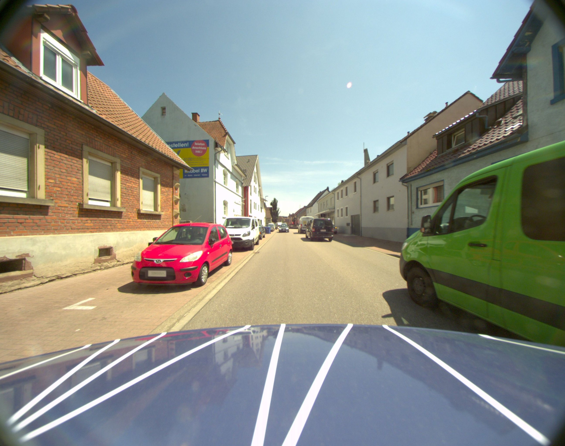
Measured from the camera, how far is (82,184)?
18.5 feet

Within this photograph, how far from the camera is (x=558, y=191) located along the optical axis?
1789 mm

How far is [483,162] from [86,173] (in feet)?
47.3

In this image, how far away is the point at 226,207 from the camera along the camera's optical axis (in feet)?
62.5

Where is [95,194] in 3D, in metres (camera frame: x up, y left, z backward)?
(0.94, 5.86, -6.17)

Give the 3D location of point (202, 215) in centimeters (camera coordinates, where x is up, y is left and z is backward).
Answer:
(72, 637, -1560)

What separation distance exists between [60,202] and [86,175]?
4.07ft

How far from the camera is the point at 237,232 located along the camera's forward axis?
427 inches

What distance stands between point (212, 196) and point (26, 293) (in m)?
11.7

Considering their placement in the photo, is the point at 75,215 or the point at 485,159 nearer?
the point at 75,215

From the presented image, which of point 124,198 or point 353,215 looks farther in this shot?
point 353,215

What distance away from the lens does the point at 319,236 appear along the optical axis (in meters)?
15.6

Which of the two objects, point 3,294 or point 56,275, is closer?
point 3,294

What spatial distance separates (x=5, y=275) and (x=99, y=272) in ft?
6.26

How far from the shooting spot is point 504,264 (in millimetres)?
2127

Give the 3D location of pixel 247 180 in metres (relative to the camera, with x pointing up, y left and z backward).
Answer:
(6.86, 5.54, -30.21)

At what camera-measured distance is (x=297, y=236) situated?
23.9 meters

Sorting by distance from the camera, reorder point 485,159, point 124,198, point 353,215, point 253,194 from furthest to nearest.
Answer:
point 253,194, point 353,215, point 485,159, point 124,198

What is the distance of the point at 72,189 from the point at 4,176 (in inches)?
45.8

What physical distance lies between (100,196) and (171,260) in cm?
424

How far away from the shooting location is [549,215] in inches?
70.2

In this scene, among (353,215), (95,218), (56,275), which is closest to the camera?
(56,275)

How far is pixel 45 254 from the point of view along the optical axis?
476 centimetres
